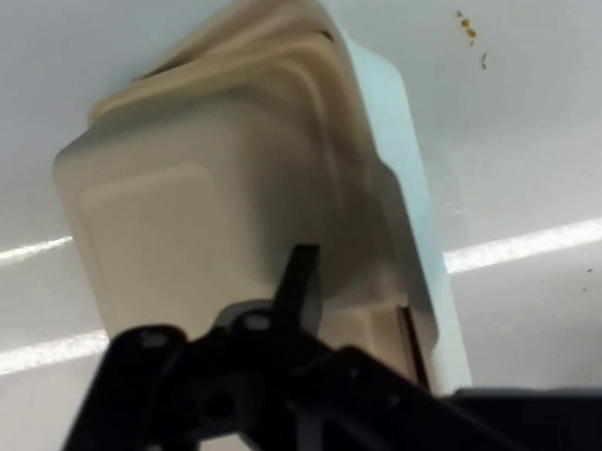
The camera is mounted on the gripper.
Estimate depth: pixel column 534, row 209. No need to be exact.
Answer: The camera is separated from pixel column 534, row 209 by 0.27 m.
what depth is pixel column 13, row 67 at
No need to be exact.
Answer: From the viewpoint of this photo, pixel column 13, row 67 is 0.27 m away.
hey which is further back, pixel column 236, row 321 or pixel column 150, row 39
Answer: Depth comparison of pixel column 236, row 321 and pixel column 150, row 39: the farther is pixel column 150, row 39.
how far is it pixel column 355, row 439 to pixel column 400, row 18
No need to be exact.
Answer: The actual distance between pixel column 355, row 439 and pixel column 400, row 18 is close to 0.22 m.
